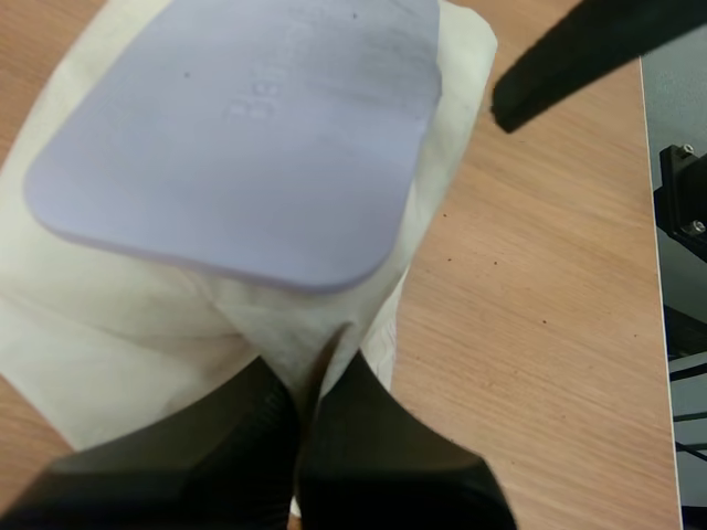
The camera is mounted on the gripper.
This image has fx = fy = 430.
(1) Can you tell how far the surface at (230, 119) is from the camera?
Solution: 9.9 cm
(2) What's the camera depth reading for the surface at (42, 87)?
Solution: 16.3 cm
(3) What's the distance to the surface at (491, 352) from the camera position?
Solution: 17.7 cm
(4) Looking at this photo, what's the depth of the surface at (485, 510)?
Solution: 4.5 cm
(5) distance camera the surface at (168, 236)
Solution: 8.6 cm
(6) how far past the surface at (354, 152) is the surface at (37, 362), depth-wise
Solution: 2.2 cm
